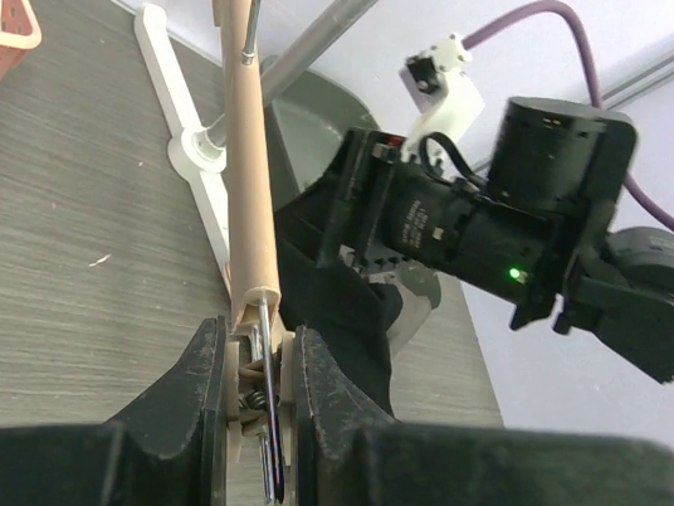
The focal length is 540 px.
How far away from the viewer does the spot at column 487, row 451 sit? Approximately 3.5 cm.
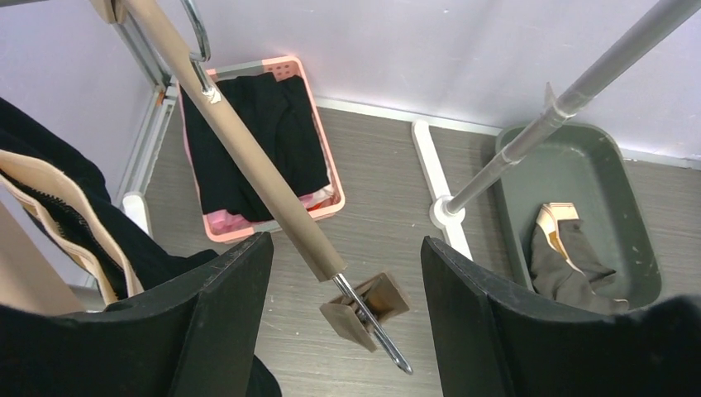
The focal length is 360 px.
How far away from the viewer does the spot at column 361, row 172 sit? Approximately 66.8 cm.
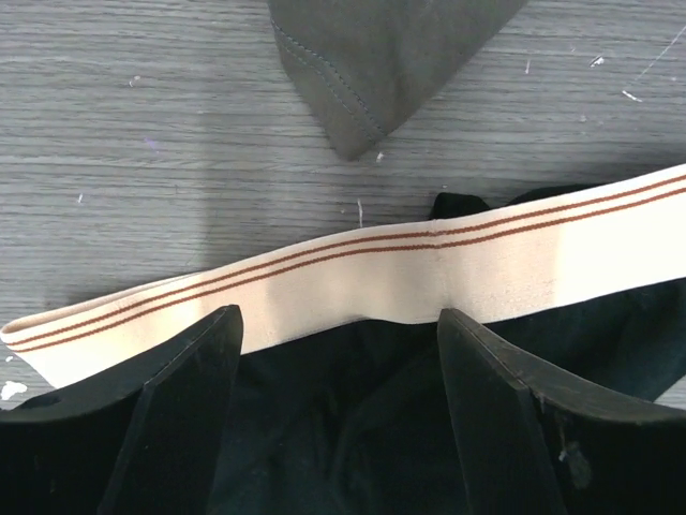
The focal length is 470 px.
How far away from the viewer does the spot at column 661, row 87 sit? Approximately 17.2 cm.
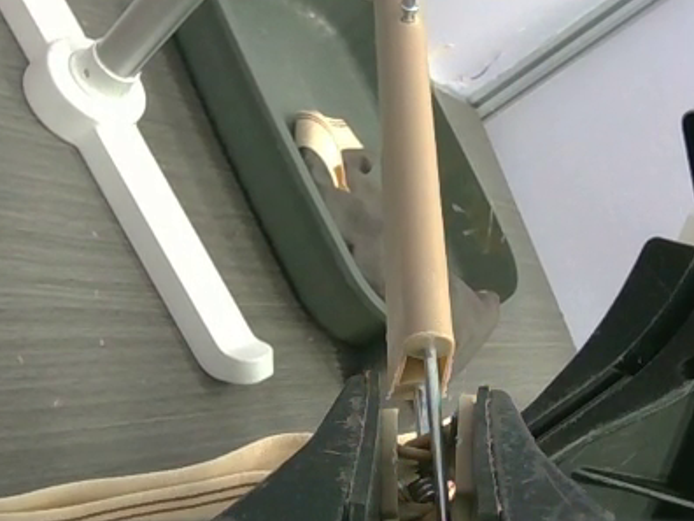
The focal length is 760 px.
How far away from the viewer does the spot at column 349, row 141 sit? Approximately 63.2 cm.
